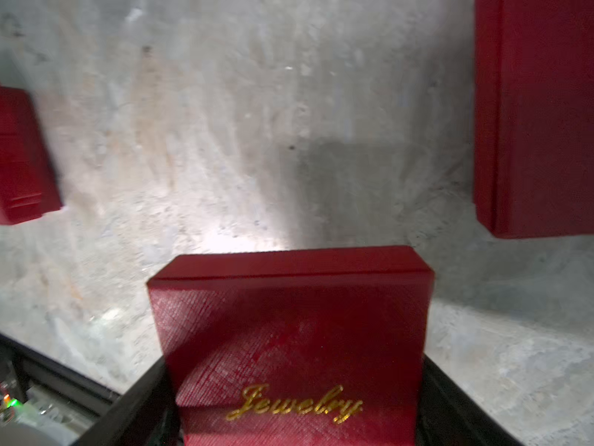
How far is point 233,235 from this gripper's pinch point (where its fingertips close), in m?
0.075

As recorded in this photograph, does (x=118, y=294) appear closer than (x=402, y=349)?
No

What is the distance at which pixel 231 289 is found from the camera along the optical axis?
0.067 m

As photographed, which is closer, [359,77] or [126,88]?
[359,77]

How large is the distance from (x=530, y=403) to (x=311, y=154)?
150mm

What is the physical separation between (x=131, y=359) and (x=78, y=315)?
64mm

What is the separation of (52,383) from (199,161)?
0.318 meters

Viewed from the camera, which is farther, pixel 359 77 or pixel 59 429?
pixel 59 429

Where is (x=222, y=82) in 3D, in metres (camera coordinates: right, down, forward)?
(-0.037, -0.066, 0.124)

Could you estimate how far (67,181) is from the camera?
18.0cm

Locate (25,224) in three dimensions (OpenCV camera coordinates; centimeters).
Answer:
(-23.5, 0.1, 21.0)

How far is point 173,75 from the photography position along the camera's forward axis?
13.1cm

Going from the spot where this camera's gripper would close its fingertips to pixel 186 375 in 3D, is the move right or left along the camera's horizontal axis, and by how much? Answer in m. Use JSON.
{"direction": "left", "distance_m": 0.031}

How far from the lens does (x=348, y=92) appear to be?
0.356 feet

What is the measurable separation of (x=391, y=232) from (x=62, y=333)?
1.031 ft

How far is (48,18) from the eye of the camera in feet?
0.479

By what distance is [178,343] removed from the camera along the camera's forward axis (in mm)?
71

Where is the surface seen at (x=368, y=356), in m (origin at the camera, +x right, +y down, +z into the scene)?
(0.020, 0.035, 0.072)

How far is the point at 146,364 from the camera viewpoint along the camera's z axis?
8.20 inches

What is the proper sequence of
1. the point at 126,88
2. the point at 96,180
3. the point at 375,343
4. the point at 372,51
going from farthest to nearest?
the point at 96,180 > the point at 126,88 > the point at 372,51 > the point at 375,343

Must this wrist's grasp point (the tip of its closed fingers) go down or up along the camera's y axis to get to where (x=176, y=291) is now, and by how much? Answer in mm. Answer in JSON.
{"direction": "up", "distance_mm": 33}

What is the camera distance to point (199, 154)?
0.139 m

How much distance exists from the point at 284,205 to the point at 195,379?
0.081 metres

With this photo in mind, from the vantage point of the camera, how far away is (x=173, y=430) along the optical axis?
2.97 inches

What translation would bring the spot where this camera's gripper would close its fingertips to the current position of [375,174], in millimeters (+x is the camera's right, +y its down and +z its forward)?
(37, -70, 18)

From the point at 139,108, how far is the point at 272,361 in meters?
0.149

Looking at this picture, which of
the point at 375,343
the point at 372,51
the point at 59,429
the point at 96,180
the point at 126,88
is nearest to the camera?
the point at 375,343
